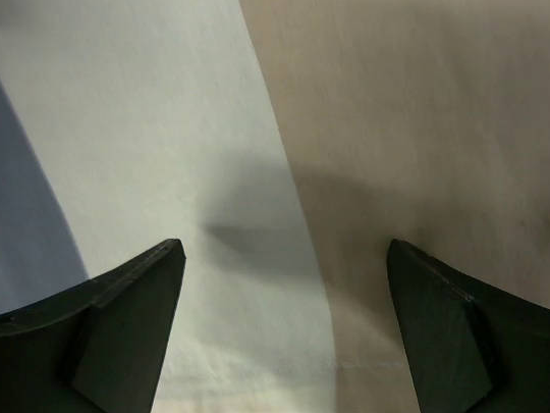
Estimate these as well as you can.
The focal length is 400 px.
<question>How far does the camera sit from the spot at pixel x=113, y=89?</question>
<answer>0.150 meters</answer>
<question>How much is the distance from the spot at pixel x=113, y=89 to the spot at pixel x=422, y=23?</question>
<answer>0.110 meters</answer>
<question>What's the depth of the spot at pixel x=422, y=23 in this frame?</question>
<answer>0.117 meters</answer>
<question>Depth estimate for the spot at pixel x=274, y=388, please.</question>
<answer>0.188 meters</answer>
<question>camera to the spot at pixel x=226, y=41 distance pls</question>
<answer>0.132 meters</answer>
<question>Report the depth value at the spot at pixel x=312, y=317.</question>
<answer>0.165 meters</answer>
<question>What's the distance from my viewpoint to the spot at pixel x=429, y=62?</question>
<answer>0.120 meters</answer>
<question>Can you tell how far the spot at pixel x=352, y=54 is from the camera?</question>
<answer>0.125 meters</answer>
